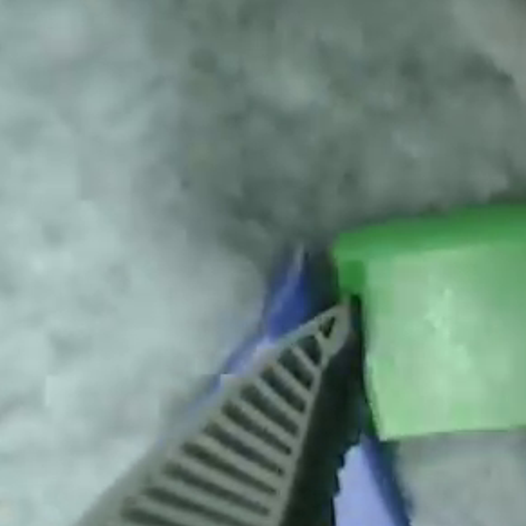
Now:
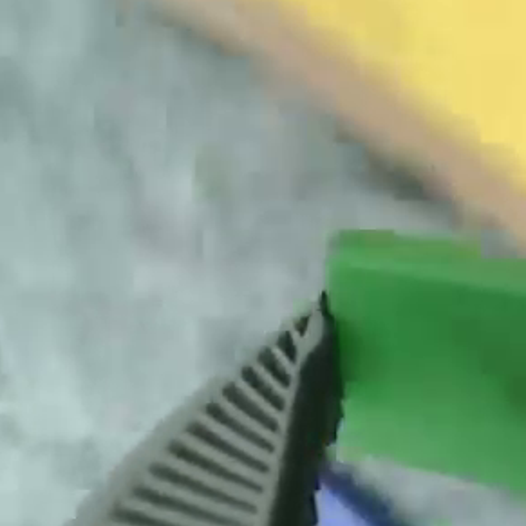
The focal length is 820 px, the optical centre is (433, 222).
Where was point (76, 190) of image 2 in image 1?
out of view
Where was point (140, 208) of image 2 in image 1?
out of view
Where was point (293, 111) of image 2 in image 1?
out of view
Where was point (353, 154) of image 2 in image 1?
out of view
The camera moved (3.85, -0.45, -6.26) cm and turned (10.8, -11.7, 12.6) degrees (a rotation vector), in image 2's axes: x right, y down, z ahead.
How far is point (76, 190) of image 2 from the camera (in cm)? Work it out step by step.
Match in image 1: out of view, so can't triangulate
Depth ≈ 17.2 cm
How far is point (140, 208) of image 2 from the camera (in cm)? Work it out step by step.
Match in image 1: out of view, so can't triangulate
Depth ≈ 17.4 cm
